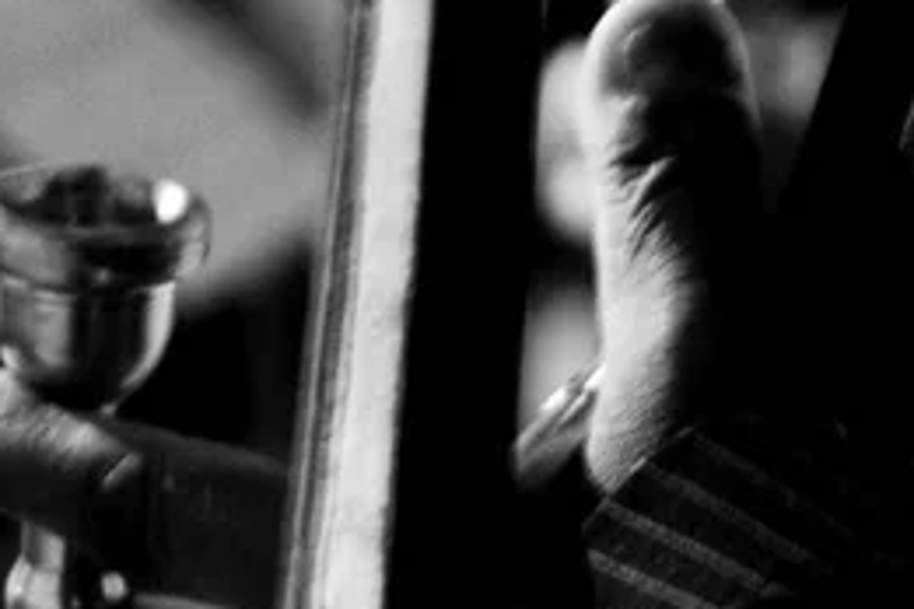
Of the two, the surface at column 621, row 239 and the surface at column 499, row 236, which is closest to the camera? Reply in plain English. The surface at column 499, row 236, by the look of it.
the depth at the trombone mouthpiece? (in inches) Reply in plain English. Roughly 27.4 inches from the viewpoint.
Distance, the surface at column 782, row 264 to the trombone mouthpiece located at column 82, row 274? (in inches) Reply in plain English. Estimated: 4.2 inches.
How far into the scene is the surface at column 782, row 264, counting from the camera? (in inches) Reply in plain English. The surface at column 782, row 264 sits about 27.5 inches away.
